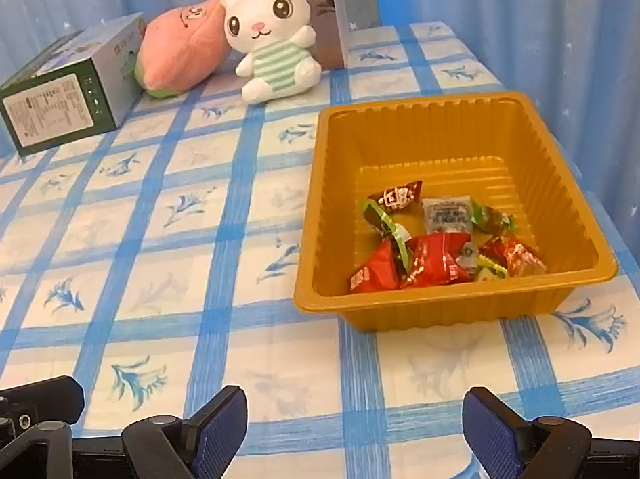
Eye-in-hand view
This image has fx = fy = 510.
**If this photo were rotated 90 degrees counterclockwise, would the red candy seen at (433,251) end up nearer the bottom or top?**
top

**Where should a text box go to avoid covering the orange plastic tray seen at (485,147), left or right?**
left

